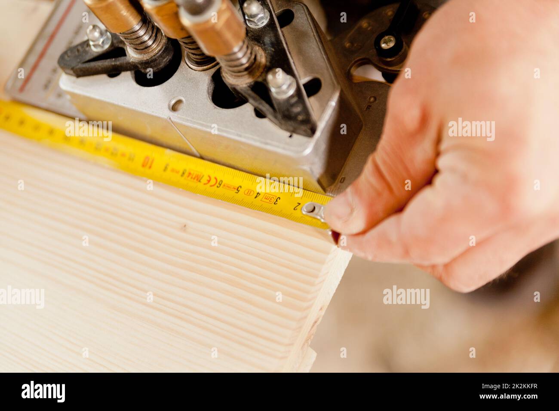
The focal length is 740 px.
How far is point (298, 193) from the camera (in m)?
0.368
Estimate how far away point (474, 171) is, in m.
0.295
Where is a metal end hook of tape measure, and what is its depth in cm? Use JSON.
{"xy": [319, 215], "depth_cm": 35.9}
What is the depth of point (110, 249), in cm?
38.1
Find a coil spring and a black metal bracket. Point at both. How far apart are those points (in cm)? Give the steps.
Coil spring: pixel (144, 38), depth: about 36.2 cm
Black metal bracket: pixel (109, 59), depth: about 38.0 cm
Difference in the image plane: about 2.2 cm
Depth difference = 38.0 - 36.2 = 1.8 cm
Distance = sqrt(difference in the image plane^2 + depth difference^2) = sqrt(2.2^2 + 1.8^2) = 2.8 cm
